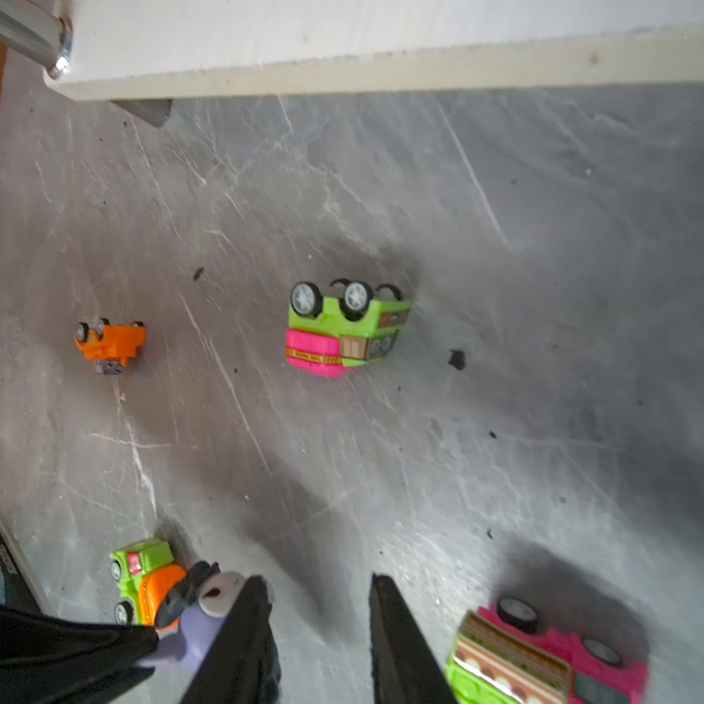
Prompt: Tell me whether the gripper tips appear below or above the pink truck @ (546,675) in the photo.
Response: above

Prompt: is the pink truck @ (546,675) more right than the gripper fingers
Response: yes

